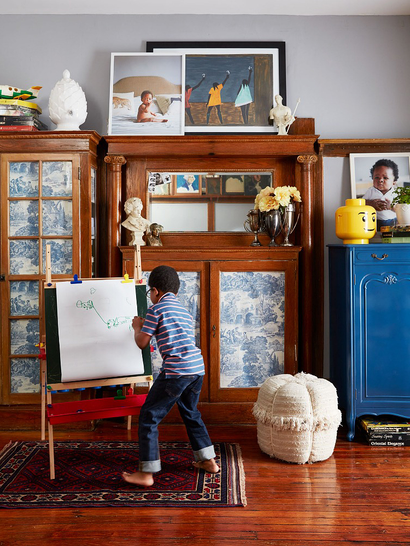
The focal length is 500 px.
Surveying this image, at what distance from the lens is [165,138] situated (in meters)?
3.63

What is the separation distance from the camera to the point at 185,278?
11.9 feet

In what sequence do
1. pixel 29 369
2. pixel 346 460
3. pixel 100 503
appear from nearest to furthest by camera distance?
pixel 100 503 < pixel 346 460 < pixel 29 369

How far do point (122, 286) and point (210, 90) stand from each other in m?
1.70

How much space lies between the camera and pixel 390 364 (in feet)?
10.8

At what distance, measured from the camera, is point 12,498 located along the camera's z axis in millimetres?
2527

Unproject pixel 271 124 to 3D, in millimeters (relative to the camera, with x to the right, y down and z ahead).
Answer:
(501, -1120, 3787)

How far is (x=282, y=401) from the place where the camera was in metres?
2.94

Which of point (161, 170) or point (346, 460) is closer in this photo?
point (346, 460)

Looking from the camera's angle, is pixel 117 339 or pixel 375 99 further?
pixel 375 99

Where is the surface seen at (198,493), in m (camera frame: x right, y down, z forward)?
(-0.03, 1.13, 2.56)

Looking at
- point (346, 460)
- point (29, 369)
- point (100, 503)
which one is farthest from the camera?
point (29, 369)

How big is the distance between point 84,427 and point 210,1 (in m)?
3.18

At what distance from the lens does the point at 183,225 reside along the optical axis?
383cm

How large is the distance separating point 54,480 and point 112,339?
2.71 ft

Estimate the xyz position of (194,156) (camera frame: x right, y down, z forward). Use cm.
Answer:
(-8, -88, 378)

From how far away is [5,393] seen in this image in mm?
3551

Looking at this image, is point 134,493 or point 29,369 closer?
point 134,493

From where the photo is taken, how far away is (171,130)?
12.2 feet

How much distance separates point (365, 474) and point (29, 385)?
2296 mm

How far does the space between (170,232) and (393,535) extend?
244 cm

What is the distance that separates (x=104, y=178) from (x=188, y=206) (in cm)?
69

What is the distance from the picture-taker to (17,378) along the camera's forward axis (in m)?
3.55
